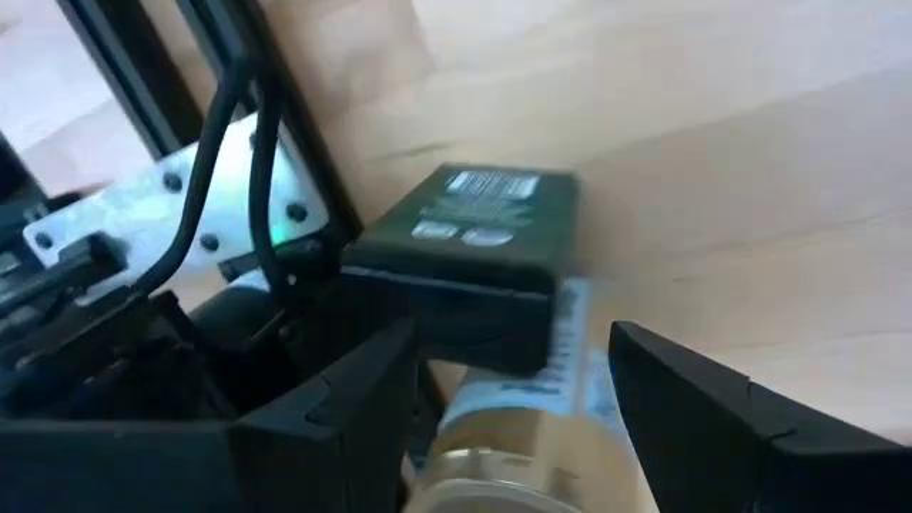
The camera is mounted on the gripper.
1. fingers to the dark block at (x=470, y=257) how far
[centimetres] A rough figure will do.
2 centimetres
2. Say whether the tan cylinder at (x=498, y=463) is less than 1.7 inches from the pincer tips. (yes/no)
yes
